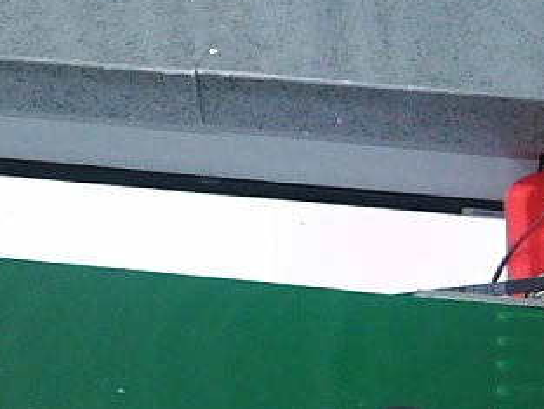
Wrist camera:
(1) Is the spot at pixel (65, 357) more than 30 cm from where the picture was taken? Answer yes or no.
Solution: yes
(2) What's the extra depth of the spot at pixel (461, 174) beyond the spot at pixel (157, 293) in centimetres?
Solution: approx. 14.2 cm
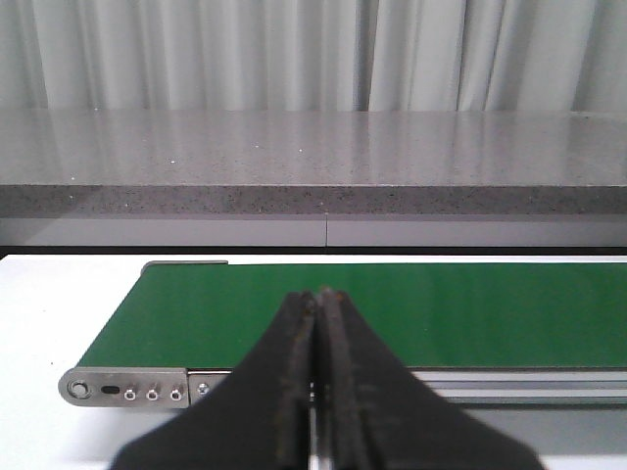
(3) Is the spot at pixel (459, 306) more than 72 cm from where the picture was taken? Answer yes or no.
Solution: no
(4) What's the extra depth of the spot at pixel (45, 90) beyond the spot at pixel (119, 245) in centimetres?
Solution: approx. 39.0 cm
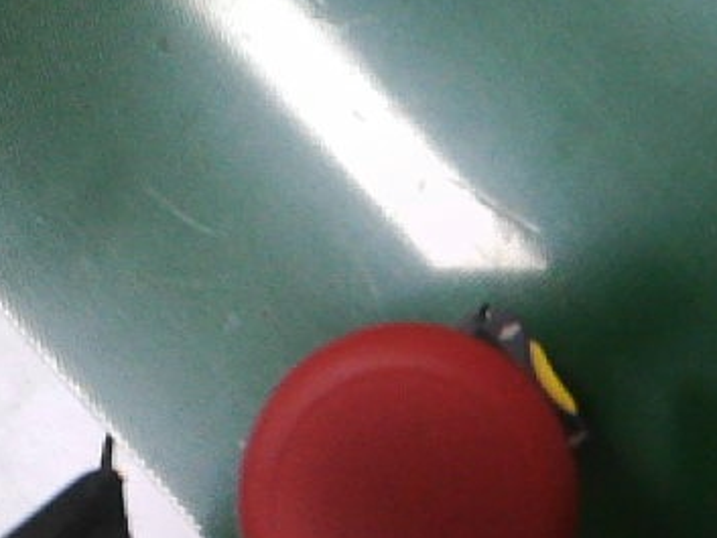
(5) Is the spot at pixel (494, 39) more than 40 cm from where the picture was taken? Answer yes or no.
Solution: no
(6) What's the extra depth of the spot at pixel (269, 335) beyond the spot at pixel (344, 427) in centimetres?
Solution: approx. 6.9 cm
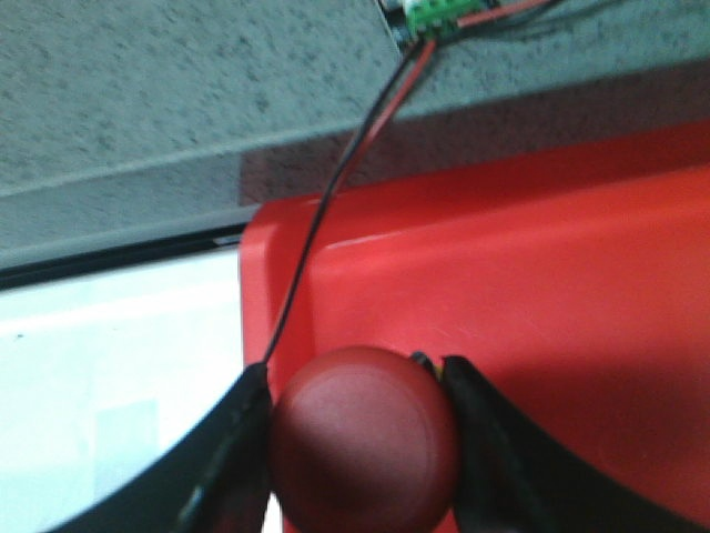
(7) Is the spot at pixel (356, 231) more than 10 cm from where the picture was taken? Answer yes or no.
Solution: yes
